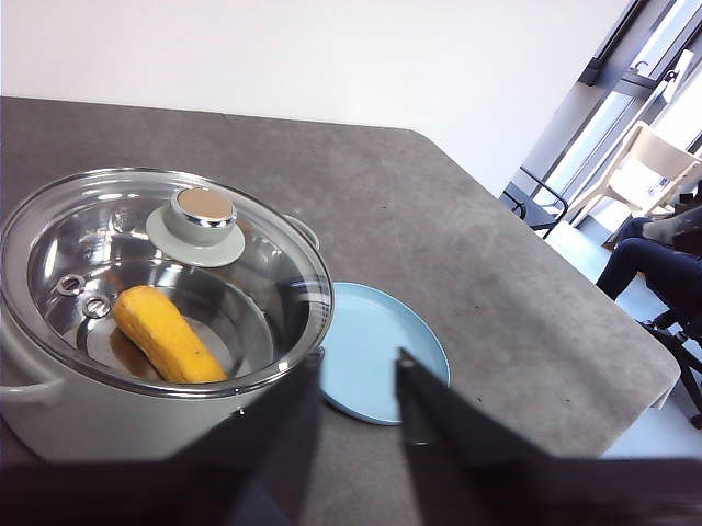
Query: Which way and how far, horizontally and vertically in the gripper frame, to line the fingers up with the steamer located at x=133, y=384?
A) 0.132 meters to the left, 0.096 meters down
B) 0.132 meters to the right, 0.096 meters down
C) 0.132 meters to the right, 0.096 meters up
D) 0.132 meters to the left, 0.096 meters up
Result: A) 0.132 meters to the left, 0.096 meters down
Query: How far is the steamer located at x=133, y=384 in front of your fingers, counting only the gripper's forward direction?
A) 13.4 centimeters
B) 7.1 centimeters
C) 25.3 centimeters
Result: A) 13.4 centimeters
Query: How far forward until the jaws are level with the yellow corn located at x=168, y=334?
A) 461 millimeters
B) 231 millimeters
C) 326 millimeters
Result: B) 231 millimeters
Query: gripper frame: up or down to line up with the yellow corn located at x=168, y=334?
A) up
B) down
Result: B) down
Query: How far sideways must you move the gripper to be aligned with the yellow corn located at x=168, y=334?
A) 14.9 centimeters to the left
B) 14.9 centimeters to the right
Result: A) 14.9 centimeters to the left
